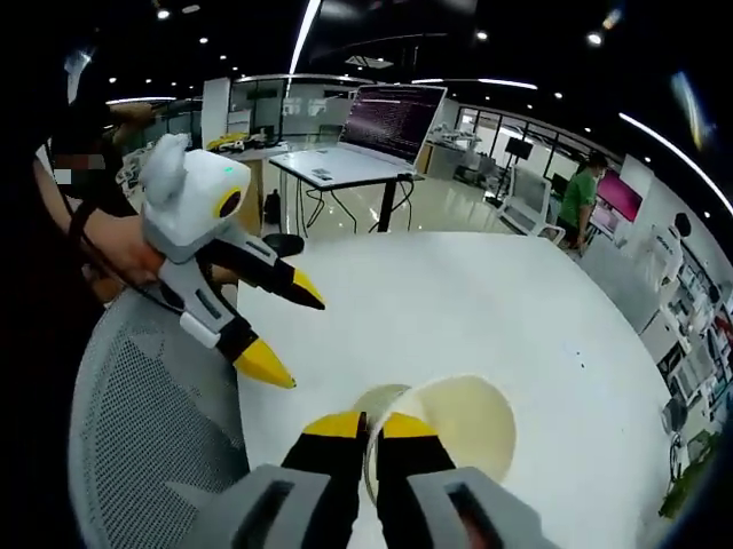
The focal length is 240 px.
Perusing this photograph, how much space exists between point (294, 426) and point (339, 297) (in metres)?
0.214

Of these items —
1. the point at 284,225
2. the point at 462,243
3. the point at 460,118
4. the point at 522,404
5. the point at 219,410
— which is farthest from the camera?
the point at 460,118

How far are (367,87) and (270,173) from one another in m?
2.149

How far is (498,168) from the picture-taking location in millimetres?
3734

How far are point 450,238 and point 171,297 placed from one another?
63.3 cm

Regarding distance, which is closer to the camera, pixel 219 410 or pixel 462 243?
pixel 219 410

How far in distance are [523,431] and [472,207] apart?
3.396 metres

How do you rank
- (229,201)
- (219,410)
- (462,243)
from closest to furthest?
(229,201)
(219,410)
(462,243)

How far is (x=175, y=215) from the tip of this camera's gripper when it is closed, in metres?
0.167

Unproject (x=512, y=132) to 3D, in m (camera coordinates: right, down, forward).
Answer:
(2.940, -3.221, 3.440)

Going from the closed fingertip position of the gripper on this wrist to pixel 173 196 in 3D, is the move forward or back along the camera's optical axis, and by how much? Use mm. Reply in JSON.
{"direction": "back", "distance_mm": 24}

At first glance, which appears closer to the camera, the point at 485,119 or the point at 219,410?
the point at 219,410

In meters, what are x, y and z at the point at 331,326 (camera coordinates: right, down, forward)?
(-0.052, 0.052, 0.339)

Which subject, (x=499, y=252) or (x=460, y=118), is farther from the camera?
(x=460, y=118)

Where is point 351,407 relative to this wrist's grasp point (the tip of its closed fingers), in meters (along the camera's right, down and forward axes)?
(-0.031, 0.080, 0.125)

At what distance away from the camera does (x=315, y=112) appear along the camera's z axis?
14.188 ft

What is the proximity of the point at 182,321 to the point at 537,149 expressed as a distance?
209.15 inches

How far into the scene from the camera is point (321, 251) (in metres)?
0.479

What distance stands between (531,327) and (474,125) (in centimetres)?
568.7

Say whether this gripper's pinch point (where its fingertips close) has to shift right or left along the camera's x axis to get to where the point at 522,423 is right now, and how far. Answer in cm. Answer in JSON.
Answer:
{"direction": "right", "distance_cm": 20.6}

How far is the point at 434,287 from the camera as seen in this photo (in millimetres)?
444

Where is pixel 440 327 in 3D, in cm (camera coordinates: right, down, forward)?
(11.5, 6.0, 36.8)

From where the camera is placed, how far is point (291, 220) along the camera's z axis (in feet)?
6.629

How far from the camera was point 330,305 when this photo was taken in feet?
1.211

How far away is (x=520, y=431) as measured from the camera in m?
0.239

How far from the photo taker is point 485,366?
0.320 m

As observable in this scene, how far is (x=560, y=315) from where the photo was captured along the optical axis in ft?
1.486
